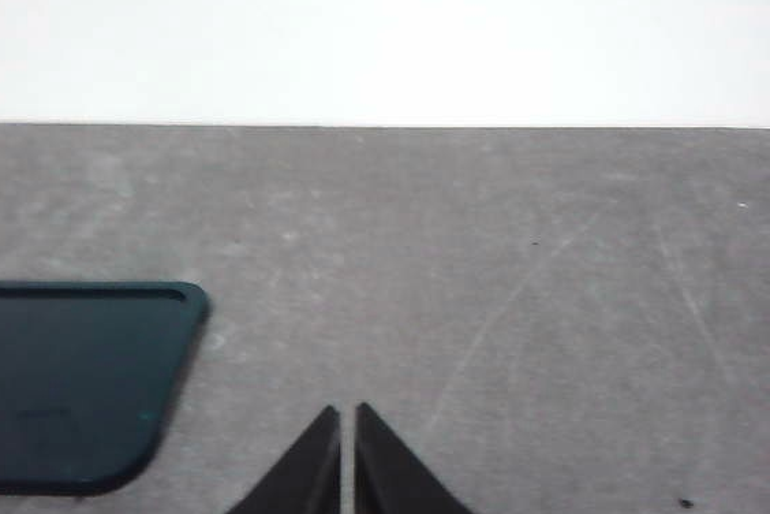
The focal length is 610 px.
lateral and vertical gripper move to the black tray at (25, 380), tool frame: 17 centimetres to the left / 9 centimetres down.
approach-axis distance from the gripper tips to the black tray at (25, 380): 18 centimetres.
